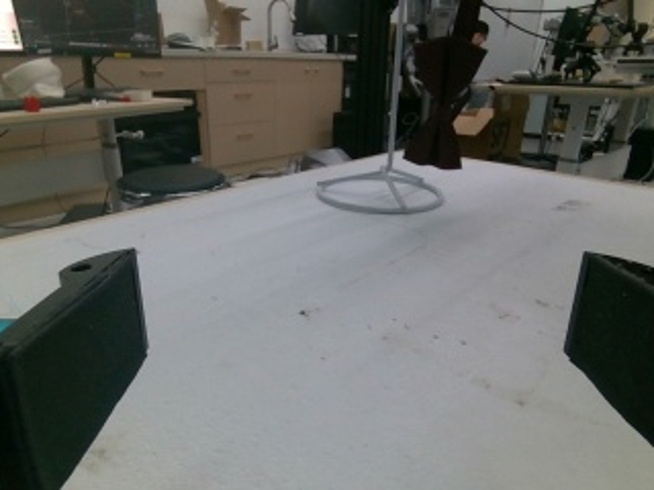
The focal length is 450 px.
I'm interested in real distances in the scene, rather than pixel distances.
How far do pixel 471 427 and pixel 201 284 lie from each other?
7.26 inches

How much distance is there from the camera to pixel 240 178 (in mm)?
3022

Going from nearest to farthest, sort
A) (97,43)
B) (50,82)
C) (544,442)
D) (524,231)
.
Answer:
(544,442)
(524,231)
(50,82)
(97,43)

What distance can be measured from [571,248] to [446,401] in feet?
0.766

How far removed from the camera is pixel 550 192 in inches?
20.30

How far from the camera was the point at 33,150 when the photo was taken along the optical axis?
6.826 ft

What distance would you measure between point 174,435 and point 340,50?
3.621 metres

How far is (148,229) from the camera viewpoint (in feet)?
1.242

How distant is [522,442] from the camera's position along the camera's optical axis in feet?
0.575

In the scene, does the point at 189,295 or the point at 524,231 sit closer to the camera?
the point at 189,295

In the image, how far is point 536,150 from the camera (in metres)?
2.871

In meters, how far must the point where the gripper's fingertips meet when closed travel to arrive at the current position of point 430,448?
0.097

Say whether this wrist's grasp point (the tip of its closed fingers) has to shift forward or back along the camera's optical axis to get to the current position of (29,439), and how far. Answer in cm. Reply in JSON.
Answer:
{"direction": "back", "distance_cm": 5.6}

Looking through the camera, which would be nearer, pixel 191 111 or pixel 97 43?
pixel 97 43

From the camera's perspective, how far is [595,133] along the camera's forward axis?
7.848 ft

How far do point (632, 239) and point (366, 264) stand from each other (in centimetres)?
24.1

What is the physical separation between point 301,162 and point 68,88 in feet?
4.468

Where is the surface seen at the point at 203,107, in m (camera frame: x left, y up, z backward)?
(0.781, 0.869, -2.764)

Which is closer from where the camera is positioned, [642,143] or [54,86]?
[54,86]

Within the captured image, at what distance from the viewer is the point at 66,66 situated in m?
1.845

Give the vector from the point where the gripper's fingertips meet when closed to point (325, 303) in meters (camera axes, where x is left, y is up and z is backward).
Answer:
(0.006, -0.028, -0.157)

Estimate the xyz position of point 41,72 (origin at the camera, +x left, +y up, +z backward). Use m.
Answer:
(1.009, 0.611, -1.520)

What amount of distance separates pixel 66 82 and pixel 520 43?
303.7 cm

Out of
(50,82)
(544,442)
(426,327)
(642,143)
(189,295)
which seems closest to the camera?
(544,442)

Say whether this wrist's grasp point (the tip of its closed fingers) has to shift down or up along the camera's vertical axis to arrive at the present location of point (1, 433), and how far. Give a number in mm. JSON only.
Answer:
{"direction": "down", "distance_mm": 17}

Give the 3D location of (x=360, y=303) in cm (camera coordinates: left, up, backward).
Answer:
(-2.0, -3.6, -27.2)

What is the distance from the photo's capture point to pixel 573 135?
2058 mm
